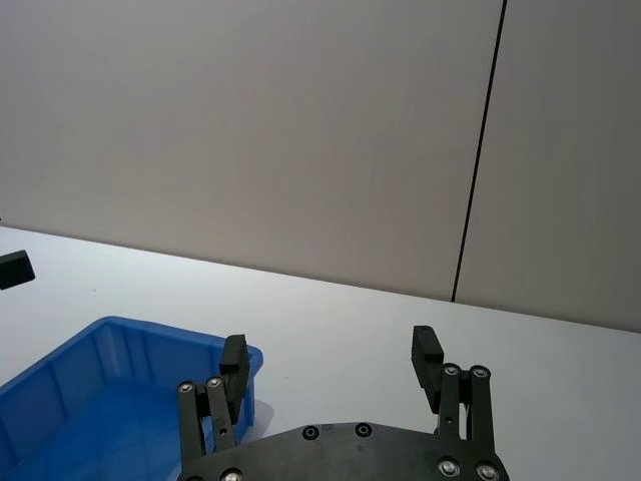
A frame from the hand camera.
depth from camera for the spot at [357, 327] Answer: approx. 50.9 centimeters
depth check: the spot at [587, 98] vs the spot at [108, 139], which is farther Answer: the spot at [108, 139]
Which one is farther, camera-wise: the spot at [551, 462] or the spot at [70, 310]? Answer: the spot at [70, 310]
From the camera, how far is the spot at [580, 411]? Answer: approx. 38.8 centimeters
